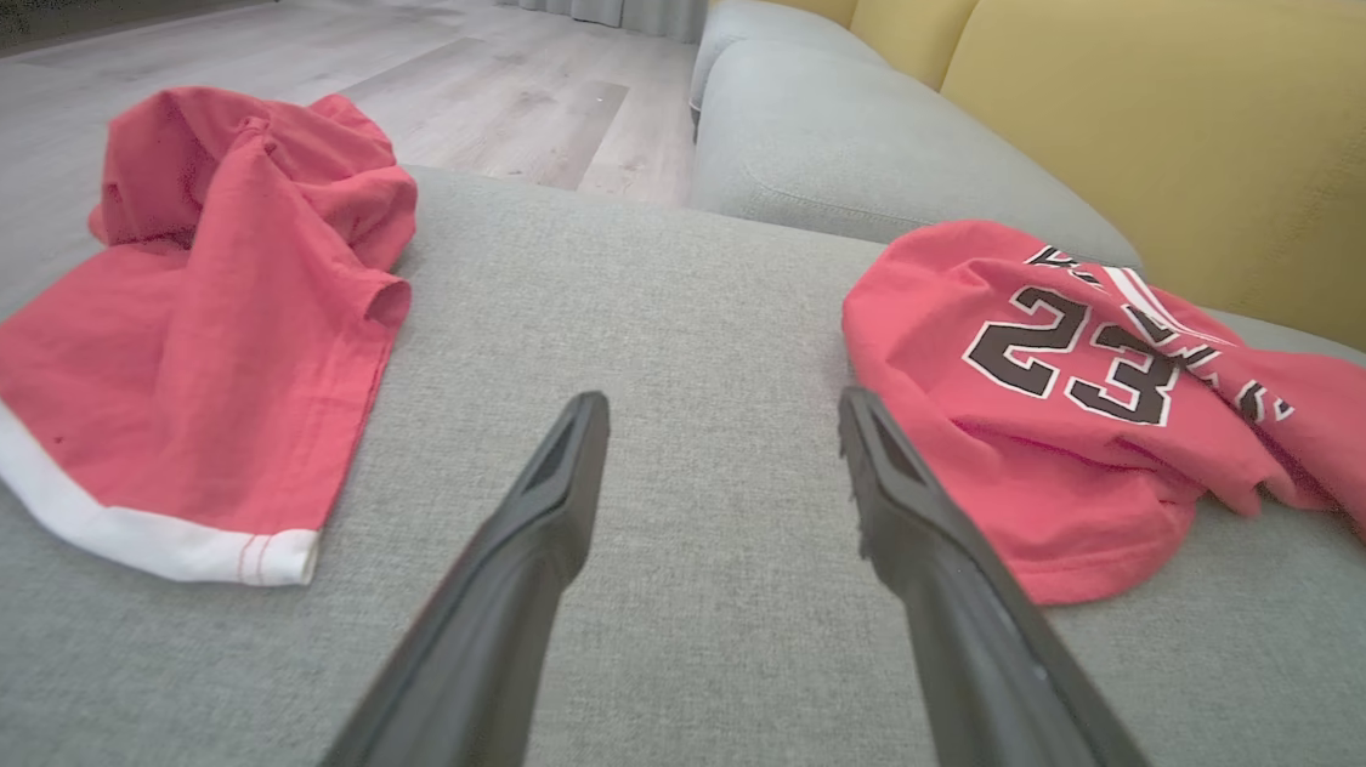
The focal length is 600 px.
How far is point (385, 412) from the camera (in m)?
0.231
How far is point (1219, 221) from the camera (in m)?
0.712
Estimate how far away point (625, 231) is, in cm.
40.5
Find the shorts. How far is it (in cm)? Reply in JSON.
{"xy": [209, 344], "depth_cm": 20.1}
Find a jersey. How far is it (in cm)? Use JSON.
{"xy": [974, 426], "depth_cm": 26.3}
